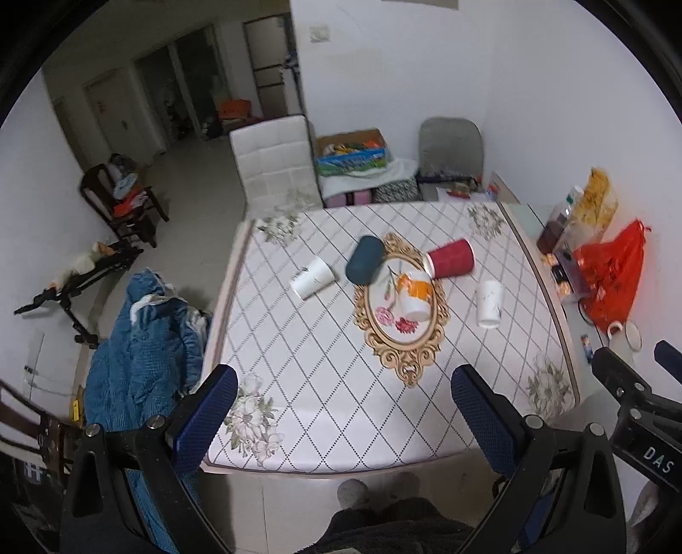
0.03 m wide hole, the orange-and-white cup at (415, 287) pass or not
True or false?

False

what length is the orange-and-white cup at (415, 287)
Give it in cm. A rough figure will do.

11

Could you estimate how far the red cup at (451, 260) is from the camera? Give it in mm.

565

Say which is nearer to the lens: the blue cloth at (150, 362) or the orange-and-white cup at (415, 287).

orange-and-white cup

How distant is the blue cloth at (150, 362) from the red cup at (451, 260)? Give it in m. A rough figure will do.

1.05

